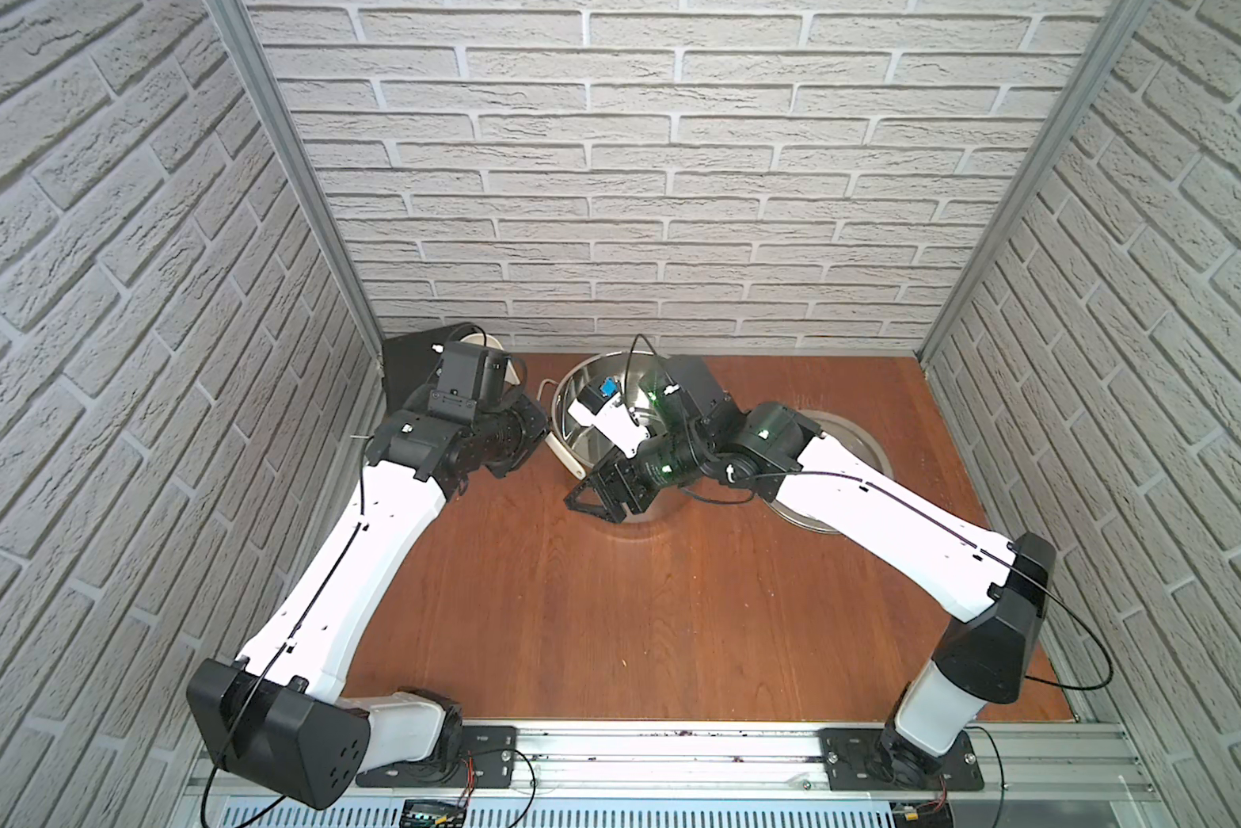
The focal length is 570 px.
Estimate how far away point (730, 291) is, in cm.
115.6
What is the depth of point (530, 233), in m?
1.051
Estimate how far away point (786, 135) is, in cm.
91.4
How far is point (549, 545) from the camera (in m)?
0.952
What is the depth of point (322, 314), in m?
1.044
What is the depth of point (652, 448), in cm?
61.4
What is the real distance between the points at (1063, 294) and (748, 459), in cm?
71.6
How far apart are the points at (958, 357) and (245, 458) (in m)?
1.285
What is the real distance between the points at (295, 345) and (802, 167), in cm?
89.4
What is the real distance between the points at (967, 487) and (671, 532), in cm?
54.4
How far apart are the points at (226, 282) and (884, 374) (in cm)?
117.5
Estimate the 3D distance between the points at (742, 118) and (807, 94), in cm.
9.9
